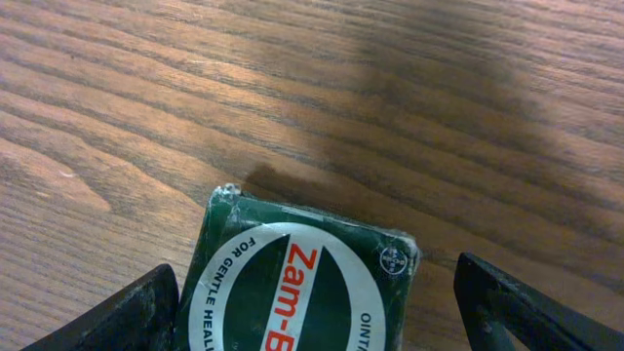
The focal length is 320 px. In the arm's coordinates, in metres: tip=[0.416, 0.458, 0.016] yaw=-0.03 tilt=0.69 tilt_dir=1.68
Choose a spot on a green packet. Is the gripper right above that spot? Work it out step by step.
Green packet: at (302, 273)
Going straight down, the gripper lands at: (308, 289)
Offset right in the picture ≈ 0.000 m
Offset up in the picture ≈ 0.006 m
Picture right, in the arm's axes = (cos(yaw), sin(yaw)) = (cos(-0.03), sin(-0.03)) = (1.000, -0.030)
Picture up, in the arm's axes = (-sin(yaw), cos(yaw)) = (0.030, 1.000)
Move = offset right · picture right + offset up · picture up = 0.000 · (1.000, -0.030) + 0.006 · (0.030, 1.000) = (0.000, 0.006) m
Goal = tip + move = (0.416, 0.458) + (0.000, 0.006) = (0.416, 0.464) m
Length of the move = √(0.000² + 0.006²) = 0.006 m
Lined up (within 0.02 m)? 0.006 < 0.02, so yes
